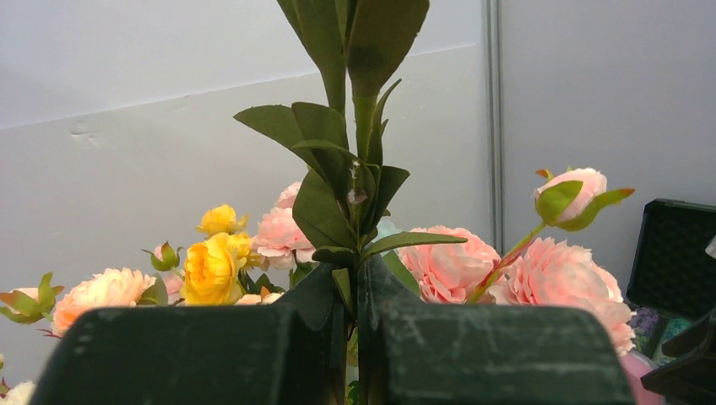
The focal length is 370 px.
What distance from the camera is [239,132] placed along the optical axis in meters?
0.586

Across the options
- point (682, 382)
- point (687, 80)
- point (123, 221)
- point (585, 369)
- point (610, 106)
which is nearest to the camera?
point (585, 369)

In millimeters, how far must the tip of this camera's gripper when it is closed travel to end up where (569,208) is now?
98

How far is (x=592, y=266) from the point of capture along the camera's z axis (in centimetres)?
17.6

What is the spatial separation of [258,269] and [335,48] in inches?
13.58

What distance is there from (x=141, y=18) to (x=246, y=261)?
0.370 meters

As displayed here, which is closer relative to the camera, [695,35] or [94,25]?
[94,25]

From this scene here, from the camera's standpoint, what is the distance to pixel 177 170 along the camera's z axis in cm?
54.1

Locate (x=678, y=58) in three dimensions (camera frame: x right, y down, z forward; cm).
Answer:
(54.9, -24.8, 61.9)

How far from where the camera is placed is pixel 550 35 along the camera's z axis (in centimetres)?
77.0

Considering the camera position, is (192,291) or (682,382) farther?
(682,382)

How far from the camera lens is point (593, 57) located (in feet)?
2.363

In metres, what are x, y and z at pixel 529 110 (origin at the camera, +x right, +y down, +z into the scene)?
(0.409, -0.222, 0.863)

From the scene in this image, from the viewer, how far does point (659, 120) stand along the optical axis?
0.667 meters

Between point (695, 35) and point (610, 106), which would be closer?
point (695, 35)

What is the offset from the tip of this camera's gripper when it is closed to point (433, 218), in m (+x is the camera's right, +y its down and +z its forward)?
(0.189, 0.018, 0.747)

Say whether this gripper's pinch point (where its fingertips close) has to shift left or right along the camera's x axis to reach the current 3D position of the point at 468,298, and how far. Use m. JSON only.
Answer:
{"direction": "right", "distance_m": 0.064}

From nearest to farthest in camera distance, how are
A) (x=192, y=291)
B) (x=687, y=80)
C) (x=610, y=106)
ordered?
1. (x=192, y=291)
2. (x=687, y=80)
3. (x=610, y=106)

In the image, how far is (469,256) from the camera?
0.203 m

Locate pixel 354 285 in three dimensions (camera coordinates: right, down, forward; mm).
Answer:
(-1, 24, 108)

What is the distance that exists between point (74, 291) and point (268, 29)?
1.524 ft

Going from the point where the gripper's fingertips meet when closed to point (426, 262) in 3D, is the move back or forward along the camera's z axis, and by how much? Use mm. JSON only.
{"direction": "forward", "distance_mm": 53}

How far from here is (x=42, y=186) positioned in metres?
0.448

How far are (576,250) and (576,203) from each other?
39 mm

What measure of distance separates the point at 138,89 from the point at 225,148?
140 millimetres

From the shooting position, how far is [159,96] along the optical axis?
50.9cm

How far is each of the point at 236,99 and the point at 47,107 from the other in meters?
0.235
